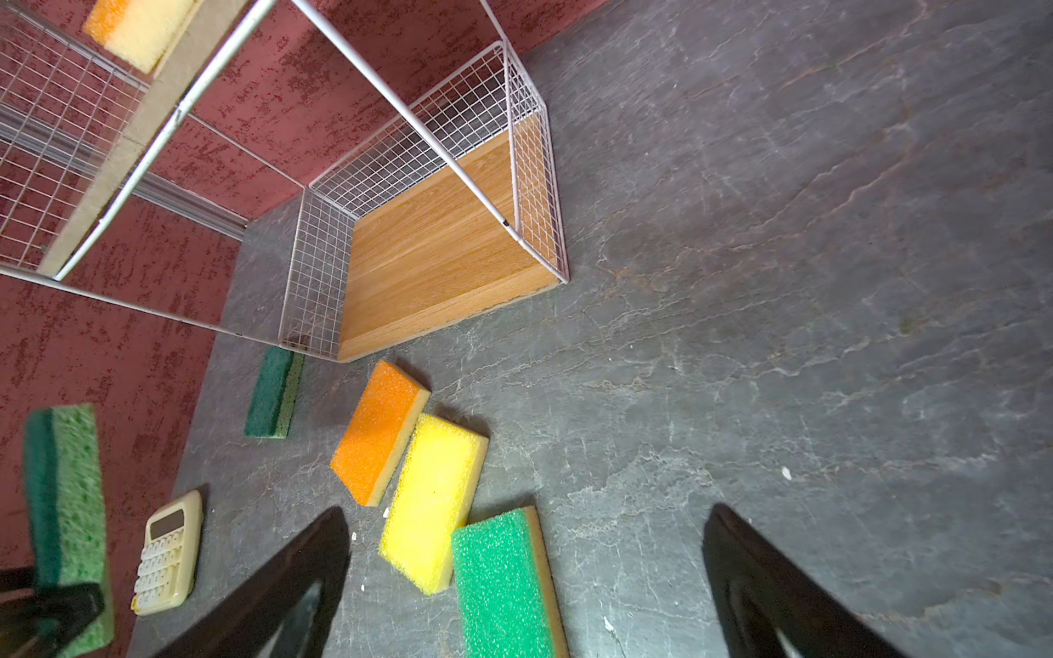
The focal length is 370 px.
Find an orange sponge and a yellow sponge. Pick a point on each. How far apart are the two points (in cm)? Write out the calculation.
Orange sponge: pixel (367, 455), depth ≈ 36.2 cm
Yellow sponge: pixel (447, 451), depth ≈ 31.2 cm
Offset in the image plane ≈ 9.1 cm
Depth offset = 36.2 − 31.2 = 5.0 cm
Distance = √(offset in the image plane² + depth offset²) = √(9.1² + 5.0²) = 10.4 cm
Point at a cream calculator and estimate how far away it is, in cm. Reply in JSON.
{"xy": [173, 526], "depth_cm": 51.6}
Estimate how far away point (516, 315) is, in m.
0.340
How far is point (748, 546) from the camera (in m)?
0.077
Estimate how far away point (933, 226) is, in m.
0.206
